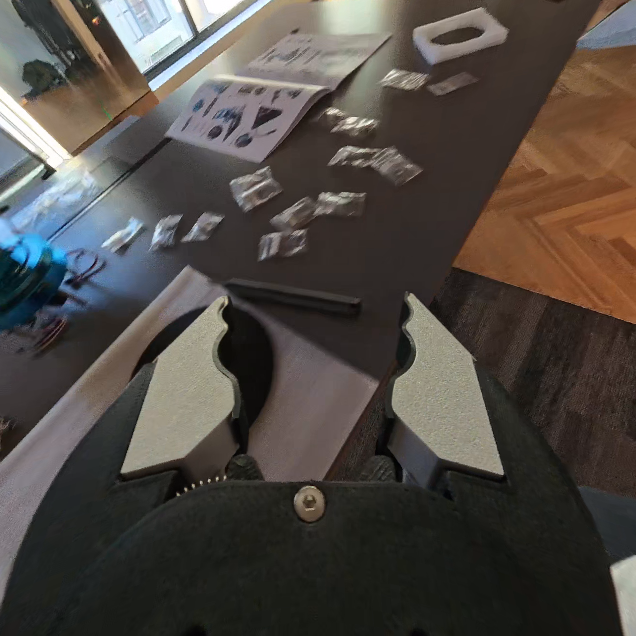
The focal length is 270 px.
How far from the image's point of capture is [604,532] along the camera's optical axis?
0.913ft

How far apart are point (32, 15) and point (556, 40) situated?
310.1 cm

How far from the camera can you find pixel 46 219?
477 millimetres

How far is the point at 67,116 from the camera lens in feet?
6.872

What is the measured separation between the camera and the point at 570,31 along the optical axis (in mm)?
409

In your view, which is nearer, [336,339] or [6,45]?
[336,339]

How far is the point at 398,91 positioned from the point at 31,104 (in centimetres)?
291.6

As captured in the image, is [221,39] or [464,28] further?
[221,39]

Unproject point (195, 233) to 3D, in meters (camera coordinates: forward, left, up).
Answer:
(0.380, 0.175, 0.121)

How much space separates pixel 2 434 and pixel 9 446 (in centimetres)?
2.3

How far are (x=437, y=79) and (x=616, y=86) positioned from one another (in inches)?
103.17

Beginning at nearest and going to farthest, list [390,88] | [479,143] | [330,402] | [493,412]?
[493,412] < [330,402] < [479,143] < [390,88]

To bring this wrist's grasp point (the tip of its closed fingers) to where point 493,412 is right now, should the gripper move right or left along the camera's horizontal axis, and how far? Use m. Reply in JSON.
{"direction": "right", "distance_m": 0.047}

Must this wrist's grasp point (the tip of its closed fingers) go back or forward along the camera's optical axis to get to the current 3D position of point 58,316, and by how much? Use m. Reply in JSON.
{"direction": "forward", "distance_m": 0.201}

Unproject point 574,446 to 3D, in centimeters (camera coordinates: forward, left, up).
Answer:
(100.0, -96.2, -48.1)

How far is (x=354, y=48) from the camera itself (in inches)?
21.25

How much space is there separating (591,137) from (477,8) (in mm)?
1945

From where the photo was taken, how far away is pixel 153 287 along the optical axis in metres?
0.348

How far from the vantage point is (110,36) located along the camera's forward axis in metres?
2.106

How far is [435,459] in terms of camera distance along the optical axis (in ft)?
0.199

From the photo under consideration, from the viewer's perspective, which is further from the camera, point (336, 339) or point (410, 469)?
point (336, 339)

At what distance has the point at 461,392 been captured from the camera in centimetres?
7.7

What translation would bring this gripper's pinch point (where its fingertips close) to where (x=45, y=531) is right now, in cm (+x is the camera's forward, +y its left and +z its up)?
(-10.2, 5.1, -5.5)

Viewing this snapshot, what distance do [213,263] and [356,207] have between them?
197mm

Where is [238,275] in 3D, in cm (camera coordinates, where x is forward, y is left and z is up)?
(32.6, 9.8, 5.2)

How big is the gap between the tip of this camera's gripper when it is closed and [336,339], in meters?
0.114

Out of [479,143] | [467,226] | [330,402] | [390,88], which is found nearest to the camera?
[330,402]
